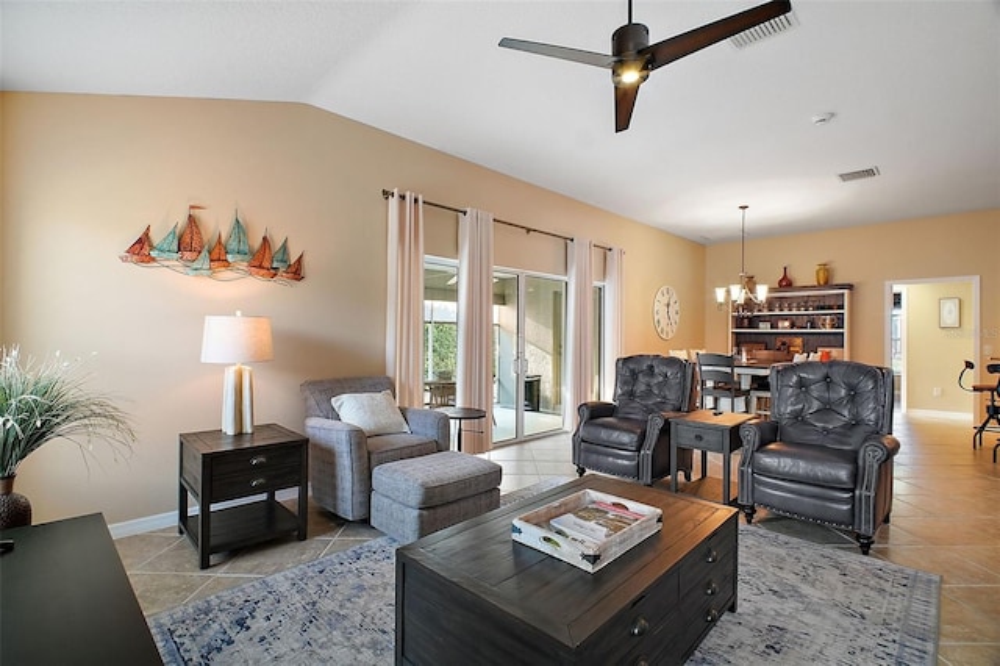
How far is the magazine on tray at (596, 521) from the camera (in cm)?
195.8
